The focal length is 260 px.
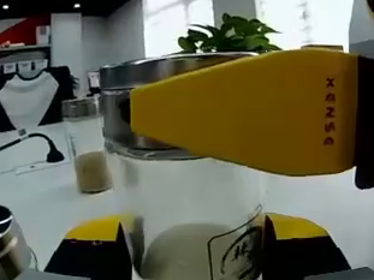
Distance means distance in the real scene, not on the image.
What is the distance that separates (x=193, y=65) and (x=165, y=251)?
0.061 m

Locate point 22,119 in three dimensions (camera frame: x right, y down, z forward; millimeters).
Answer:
(-734, -66, 952)

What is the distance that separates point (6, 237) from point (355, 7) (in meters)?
0.210

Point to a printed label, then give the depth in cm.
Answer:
(235, 262), 8.2 cm

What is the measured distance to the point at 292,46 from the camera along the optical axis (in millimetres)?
2237

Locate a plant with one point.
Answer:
[226,36]

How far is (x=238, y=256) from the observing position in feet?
0.270

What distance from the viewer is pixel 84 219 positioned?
0.816 ft

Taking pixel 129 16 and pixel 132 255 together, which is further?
pixel 129 16

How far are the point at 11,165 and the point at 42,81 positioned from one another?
0.750 m

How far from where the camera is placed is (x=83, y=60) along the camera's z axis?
480.4 centimetres

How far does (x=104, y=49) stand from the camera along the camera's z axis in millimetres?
5062

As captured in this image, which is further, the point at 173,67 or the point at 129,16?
the point at 129,16

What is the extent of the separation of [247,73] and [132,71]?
0.113 feet

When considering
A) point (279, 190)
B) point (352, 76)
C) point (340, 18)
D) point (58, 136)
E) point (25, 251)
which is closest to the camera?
point (352, 76)

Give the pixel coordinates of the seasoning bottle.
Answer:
(196, 270)

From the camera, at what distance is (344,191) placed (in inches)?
9.57

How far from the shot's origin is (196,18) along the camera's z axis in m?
3.149

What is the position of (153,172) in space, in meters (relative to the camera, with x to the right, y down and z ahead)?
(-0.010, 0.010, 0.076)

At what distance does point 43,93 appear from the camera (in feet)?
3.301
